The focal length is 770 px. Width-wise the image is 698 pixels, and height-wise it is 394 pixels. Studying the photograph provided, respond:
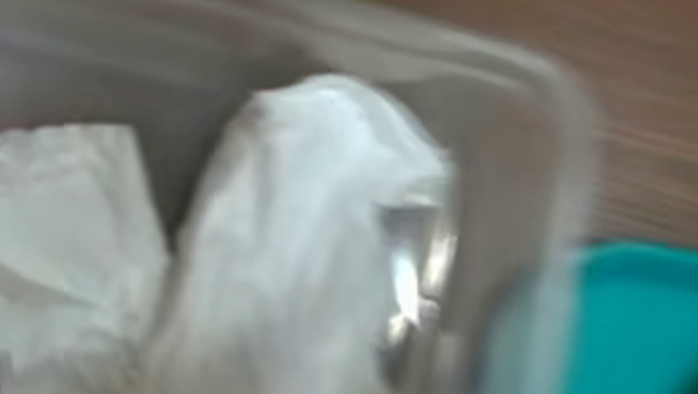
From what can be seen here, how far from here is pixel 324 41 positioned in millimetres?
269

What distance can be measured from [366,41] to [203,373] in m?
0.126

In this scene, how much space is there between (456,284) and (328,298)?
4.9 cm

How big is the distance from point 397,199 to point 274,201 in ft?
0.128

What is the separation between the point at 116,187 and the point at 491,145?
127mm

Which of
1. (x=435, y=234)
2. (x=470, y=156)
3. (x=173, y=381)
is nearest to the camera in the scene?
(x=173, y=381)

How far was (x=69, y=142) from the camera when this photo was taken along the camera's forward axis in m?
0.229

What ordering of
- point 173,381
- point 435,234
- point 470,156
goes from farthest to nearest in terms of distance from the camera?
1. point 470,156
2. point 435,234
3. point 173,381

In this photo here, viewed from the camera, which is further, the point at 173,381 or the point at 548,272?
the point at 548,272

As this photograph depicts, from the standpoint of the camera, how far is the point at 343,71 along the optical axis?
26.9 centimetres

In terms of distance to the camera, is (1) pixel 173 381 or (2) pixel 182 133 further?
(2) pixel 182 133

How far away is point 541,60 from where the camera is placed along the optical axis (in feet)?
0.894

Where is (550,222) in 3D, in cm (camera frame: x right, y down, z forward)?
(7.2, 0.9, 27.1)

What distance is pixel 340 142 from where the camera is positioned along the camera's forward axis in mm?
216

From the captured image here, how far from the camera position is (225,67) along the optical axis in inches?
10.53

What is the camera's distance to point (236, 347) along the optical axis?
0.733 ft

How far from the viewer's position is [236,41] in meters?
0.268

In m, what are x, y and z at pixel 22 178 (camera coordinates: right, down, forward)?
(-0.096, -0.005, 0.228)

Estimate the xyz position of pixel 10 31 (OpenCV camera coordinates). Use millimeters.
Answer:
(-113, -55, 262)

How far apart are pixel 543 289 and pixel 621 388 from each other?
46mm

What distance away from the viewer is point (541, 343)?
26.8 centimetres

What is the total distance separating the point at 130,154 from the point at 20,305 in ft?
0.193
